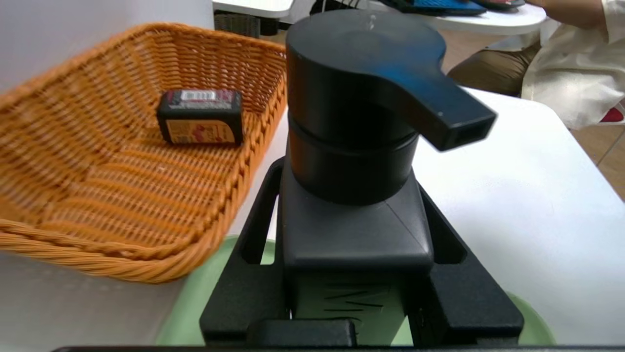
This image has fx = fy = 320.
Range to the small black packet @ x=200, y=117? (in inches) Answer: 12.0 inches.
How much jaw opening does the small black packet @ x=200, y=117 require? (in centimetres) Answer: 5.5 centimetres.
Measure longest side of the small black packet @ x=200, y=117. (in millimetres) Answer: 79 millimetres.
